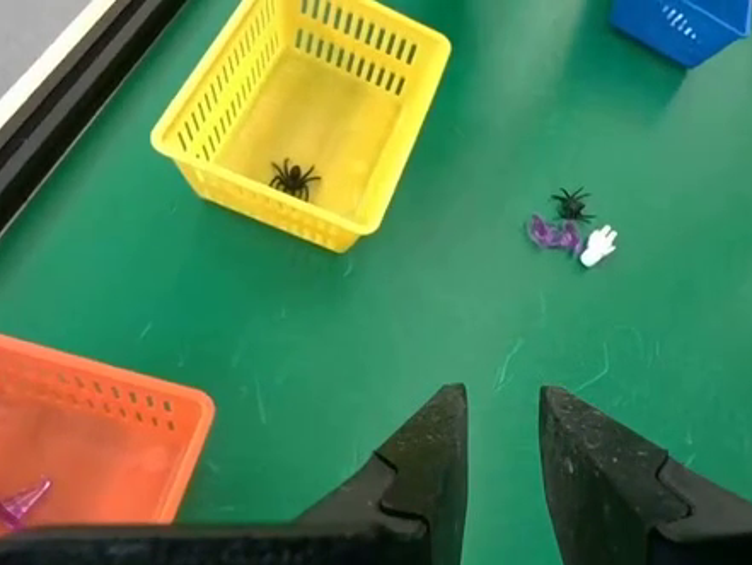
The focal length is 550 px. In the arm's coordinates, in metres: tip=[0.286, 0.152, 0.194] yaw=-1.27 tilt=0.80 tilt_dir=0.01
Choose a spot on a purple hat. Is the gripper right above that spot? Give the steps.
Purple hat: at (21, 502)
Going straight down, the gripper lands at: (366, 496)
Gap right in the image ≈ -0.150 m
Gap up in the image ≈ -0.007 m
Image right, in the arm's axes = (cos(yaw), sin(yaw)) = (cos(-1.27), sin(-1.27)) = (0.296, -0.955)
Image up, in the arm's axes = (-sin(yaw), cos(yaw)) = (0.955, 0.296)
Move = gap right × image right + gap up × image up = -0.150 × (0.296, -0.955) + (-0.007) × (0.955, 0.296) = (-0.051, 0.141) m
Goal = tip + move = (0.286, 0.152) + (-0.051, 0.141) = (0.235, 0.293) m
Length of the move = √((-0.051)² + 0.141²) = 0.150 m
Lined up (within 0.02 m)? 0.150 ≥ 0.02, so no
